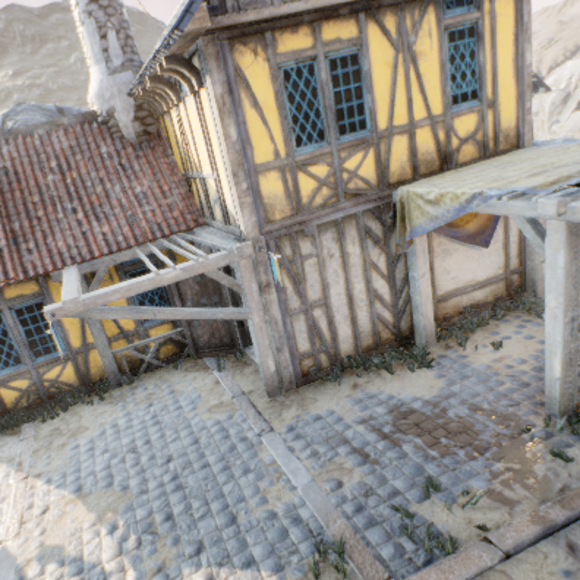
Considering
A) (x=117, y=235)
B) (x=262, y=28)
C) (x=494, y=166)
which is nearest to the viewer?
(x=262, y=28)

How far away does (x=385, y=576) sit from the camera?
4.89 m

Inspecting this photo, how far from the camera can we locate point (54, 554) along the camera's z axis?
5760mm

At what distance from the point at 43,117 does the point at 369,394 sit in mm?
16180

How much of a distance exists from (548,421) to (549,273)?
6.52ft

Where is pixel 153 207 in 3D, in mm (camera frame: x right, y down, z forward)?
(-3007, -1766, 9982)

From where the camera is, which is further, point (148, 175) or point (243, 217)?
point (148, 175)

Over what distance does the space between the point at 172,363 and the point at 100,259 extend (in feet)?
9.72

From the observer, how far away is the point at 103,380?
10.2 meters

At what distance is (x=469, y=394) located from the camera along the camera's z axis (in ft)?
25.2

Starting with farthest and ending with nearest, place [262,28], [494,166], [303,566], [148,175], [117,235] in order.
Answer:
[148,175] > [117,235] > [494,166] > [262,28] > [303,566]

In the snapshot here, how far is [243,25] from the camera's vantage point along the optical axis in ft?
22.2

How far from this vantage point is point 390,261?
893 cm

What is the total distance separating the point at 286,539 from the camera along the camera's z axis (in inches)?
217

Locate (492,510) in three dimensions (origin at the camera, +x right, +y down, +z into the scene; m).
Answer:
(2.28, 2.54, 5.53)

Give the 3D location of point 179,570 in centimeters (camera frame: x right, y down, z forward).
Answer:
(-133, 336, 528)

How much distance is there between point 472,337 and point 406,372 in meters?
1.69

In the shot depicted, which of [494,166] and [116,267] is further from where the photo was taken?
[116,267]

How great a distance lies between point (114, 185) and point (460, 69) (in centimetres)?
706

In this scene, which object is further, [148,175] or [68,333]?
[148,175]

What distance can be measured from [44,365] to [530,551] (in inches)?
358

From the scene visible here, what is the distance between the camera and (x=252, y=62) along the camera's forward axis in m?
7.08

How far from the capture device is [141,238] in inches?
374
